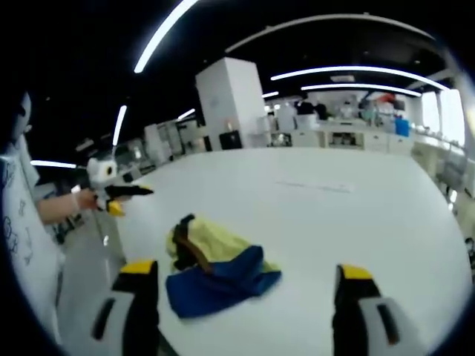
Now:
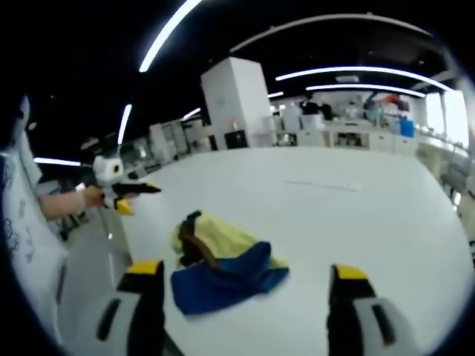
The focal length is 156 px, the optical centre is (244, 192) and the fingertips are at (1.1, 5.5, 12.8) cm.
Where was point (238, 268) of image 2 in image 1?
[231, 272]
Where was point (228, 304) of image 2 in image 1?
[222, 307]
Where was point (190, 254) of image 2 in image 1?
[184, 258]
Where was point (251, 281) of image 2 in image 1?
[245, 285]
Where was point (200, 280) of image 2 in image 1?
[194, 284]
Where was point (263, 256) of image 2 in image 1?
[255, 260]
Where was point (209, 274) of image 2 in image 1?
[203, 278]
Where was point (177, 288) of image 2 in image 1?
[172, 291]
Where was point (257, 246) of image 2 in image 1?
[250, 250]
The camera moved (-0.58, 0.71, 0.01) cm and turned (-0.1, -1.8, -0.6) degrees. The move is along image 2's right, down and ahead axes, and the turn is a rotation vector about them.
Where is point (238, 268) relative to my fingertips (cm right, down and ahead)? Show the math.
Same point in image 1: (231, 272)
Lens distortion: small
With the camera's turn undone = (231, 272) rotated by (0.1, 1.8, 0.6) degrees = (235, 271)
Parallax in x = 235 - 238 = -3 px, too small to triangulate
Depth by eye ≈ 23.6 cm
Right of the camera ≈ -1.0 cm
Down from the camera ≈ 12.5 cm
Offset = (right, down, depth) - fingertips = (-1.0, 12.5, 23.6) - (1.1, 5.5, 12.8) = (-2.1, 7.0, 10.8) cm
Between the fingers? no
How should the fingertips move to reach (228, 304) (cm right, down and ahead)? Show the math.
Same point in image 1: (222, 307)
Lens distortion: too large to triangulate
Depth by eye ≈ 20.0 cm
Right of the camera ≈ -2.5 cm
Down from the camera ≈ 17.9 cm
Offset = (right, down, depth) - fingertips = (-2.5, 17.9, 20.0) - (1.1, 5.5, 12.8) = (-3.6, 12.4, 7.2) cm
Between the fingers? no
